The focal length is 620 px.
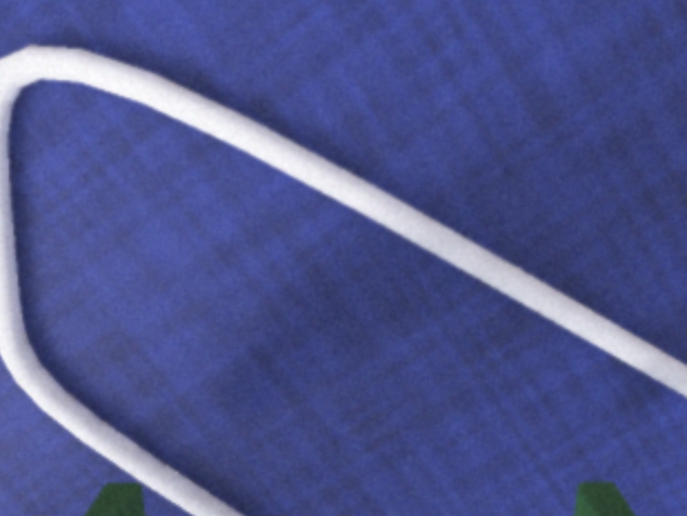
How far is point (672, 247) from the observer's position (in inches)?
5.60

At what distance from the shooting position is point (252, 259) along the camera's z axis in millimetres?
147

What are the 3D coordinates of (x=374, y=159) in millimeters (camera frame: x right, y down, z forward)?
(7, -22, 140)

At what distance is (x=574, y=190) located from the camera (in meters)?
0.14

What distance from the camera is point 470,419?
0.508 ft

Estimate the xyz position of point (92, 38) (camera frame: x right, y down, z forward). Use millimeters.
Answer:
(-54, -47, 137)

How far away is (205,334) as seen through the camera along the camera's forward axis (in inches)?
5.99

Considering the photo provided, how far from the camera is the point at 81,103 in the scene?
5.52 inches

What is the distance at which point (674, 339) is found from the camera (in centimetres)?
14.8

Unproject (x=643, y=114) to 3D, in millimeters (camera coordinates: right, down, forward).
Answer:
(66, -31, 136)

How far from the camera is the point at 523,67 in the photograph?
0.441 ft

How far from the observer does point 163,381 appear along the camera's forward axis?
15.6cm
